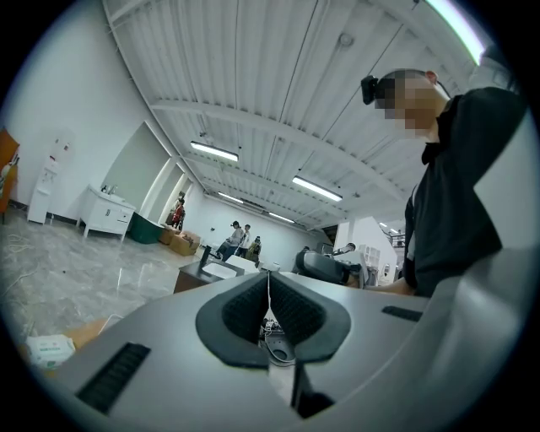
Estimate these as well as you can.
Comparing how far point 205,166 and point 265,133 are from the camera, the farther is point 205,166.
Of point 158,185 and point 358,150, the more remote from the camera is point 158,185.
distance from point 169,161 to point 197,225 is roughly 2.49 meters
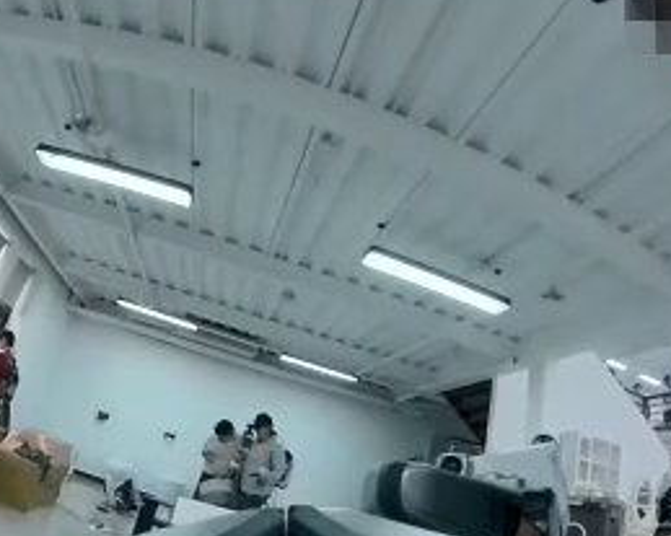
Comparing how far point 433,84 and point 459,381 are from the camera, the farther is point 459,381.
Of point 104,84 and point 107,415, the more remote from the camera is point 107,415.
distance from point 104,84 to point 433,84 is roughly 1.93 meters
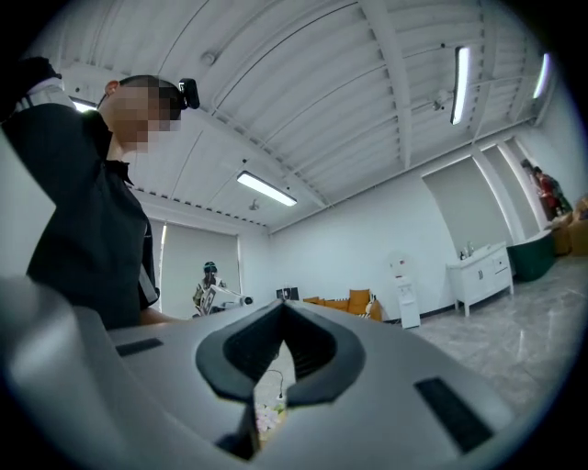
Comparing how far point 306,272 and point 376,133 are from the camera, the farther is point 306,272.
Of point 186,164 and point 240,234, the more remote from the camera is point 240,234.
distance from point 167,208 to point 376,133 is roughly 3.80 meters
